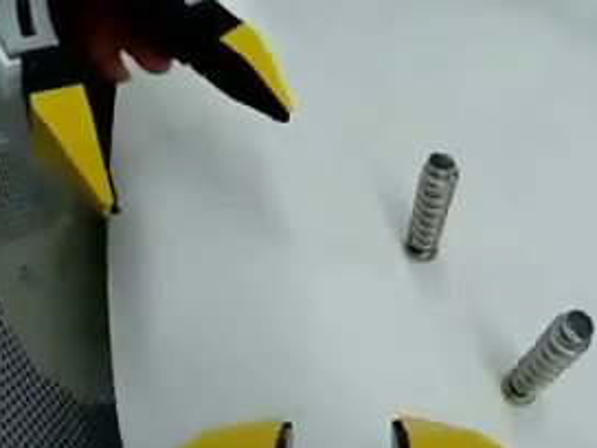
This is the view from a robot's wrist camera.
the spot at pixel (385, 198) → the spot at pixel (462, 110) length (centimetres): 10.4
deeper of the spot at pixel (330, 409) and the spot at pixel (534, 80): spot at pixel (534, 80)
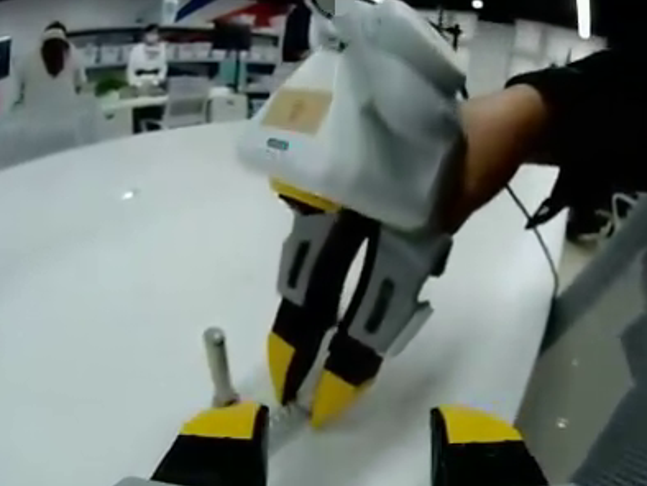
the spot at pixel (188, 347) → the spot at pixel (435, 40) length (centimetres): 24.7
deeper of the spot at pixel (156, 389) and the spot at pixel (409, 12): spot at pixel (156, 389)
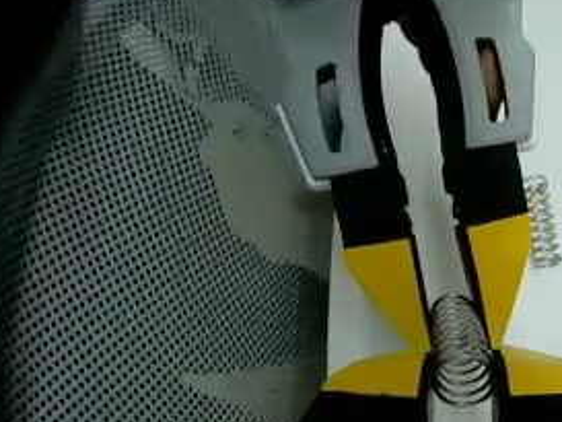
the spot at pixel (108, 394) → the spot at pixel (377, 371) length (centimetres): 12.6
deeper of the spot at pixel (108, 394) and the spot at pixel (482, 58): spot at pixel (108, 394)
